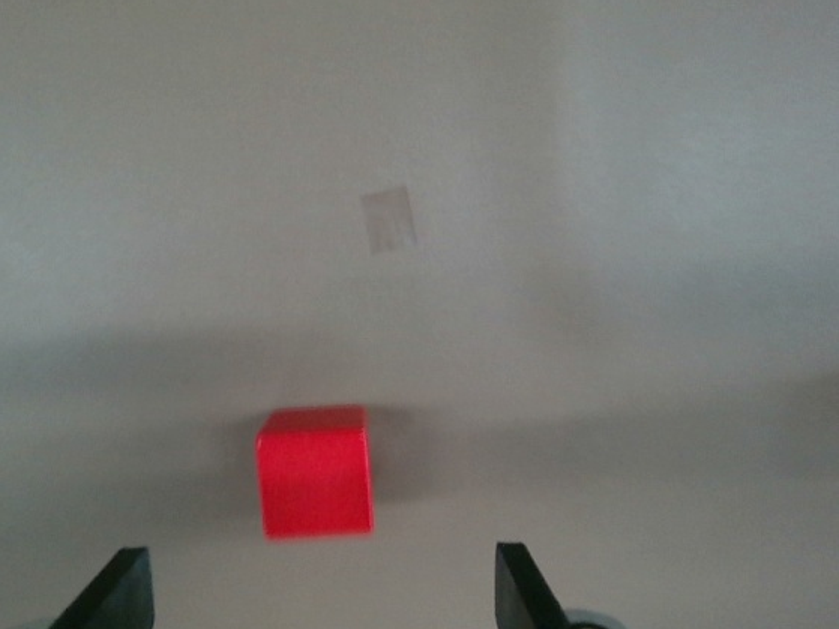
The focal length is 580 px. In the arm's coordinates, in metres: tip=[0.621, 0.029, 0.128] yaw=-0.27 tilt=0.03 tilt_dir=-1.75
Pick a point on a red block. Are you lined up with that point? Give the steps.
Red block: at (309, 449)
Spot straight below the gripper: (339, 451)
Offset right in the picture ≈ -0.014 m
Offset up in the picture ≈ 0.001 m
Picture right, in the arm's axes = (cos(yaw), sin(yaw)) = (cos(-0.27), sin(-0.27)) = (0.964, -0.267)
Picture up, in the arm's axes = (-sin(yaw), cos(yaw)) = (0.267, 0.964)
Move = offset right * picture right + offset up * picture up = -0.014 * (0.964, -0.267) + 0.001 * (0.267, 0.964) = (-0.013, 0.005) m
Goal = tip + move = (0.621, 0.029) + (-0.013, 0.005) = (0.608, 0.034) m
Length of the move = sqrt((-0.013)^2 + 0.005^2) = 0.014 m
Lined up (within 0.02 m)? 0.014 < 0.02, so yes
